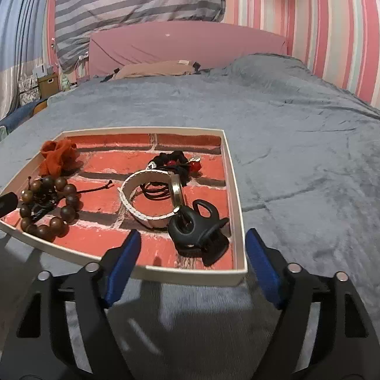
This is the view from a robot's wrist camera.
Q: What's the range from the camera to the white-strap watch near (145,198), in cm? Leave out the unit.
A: 20.8
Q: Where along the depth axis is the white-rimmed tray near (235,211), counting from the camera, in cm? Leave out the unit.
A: 16.8
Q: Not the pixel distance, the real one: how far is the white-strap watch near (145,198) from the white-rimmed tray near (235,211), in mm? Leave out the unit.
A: 104
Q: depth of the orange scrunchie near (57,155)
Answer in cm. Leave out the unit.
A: 20.7
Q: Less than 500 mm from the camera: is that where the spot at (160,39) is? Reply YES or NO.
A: NO
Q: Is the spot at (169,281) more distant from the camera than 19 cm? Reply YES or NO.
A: NO
